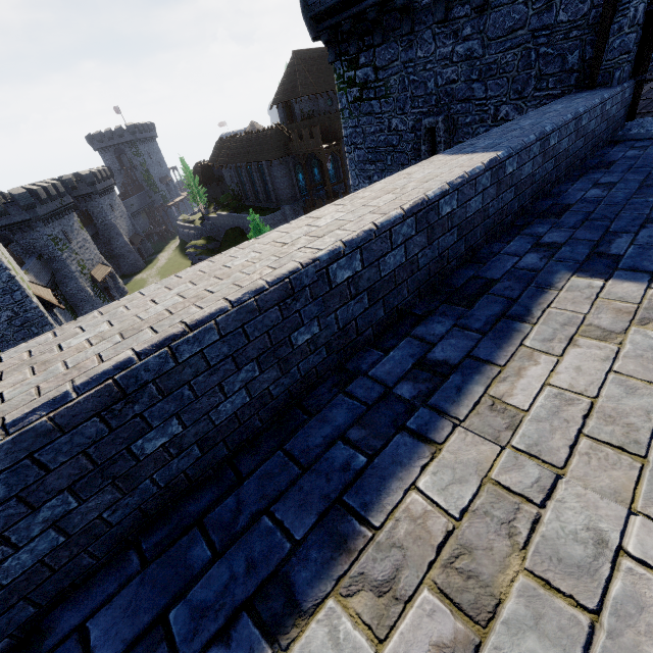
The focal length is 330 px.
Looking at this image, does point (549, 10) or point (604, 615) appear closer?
point (604, 615)

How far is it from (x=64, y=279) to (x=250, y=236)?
95.7ft

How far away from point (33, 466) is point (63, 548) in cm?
53

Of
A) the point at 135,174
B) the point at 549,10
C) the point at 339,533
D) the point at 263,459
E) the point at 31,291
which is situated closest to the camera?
the point at 339,533

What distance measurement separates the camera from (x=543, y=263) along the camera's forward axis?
3559 millimetres

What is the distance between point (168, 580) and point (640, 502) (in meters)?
2.38

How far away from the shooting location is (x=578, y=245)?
12.2 ft

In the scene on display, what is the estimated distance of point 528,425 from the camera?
79.0 inches

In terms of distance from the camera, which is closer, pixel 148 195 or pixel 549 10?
pixel 549 10

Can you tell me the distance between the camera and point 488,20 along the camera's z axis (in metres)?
7.97

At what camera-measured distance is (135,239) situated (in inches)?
2499

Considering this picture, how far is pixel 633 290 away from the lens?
288 centimetres

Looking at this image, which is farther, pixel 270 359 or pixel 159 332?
pixel 270 359

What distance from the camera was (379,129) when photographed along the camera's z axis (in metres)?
11.4

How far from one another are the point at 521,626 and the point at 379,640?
57 cm

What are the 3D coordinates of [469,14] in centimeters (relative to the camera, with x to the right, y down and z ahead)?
(358, -778, 815)

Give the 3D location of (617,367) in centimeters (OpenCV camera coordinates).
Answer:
(200, 28, 224)

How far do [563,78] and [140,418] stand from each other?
1071 centimetres

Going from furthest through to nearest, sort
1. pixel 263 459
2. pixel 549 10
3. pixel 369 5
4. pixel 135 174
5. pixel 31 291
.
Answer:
pixel 135 174 > pixel 31 291 > pixel 369 5 > pixel 549 10 > pixel 263 459

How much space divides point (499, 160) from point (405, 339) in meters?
2.54

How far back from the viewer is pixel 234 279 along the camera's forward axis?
222 centimetres

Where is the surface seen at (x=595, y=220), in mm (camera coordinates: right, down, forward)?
(3406, -1338, 4137)

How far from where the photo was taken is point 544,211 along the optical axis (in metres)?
4.76
